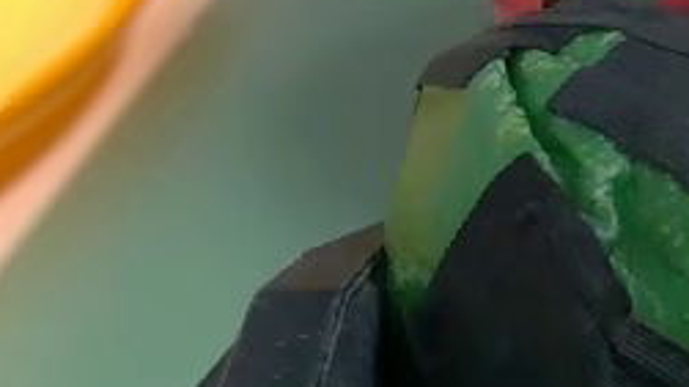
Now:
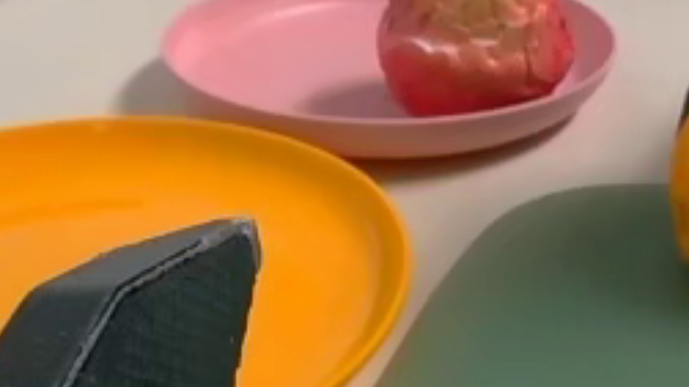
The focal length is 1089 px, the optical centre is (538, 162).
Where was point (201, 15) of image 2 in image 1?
out of view
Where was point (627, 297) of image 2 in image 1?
out of view
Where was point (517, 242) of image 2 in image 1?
out of view
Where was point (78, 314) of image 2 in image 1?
on the gripper
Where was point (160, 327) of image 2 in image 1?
on the gripper
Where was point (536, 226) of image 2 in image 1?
out of view
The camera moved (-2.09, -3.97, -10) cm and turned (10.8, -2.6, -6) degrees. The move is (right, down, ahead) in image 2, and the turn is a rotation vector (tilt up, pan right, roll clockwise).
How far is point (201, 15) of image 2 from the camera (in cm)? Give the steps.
Match in image 1: out of view, so can't triangulate
Depth ≈ 49.4 cm
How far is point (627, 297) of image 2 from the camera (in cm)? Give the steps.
Match in image 1: out of view, so can't triangulate
Depth ≈ 32.4 cm
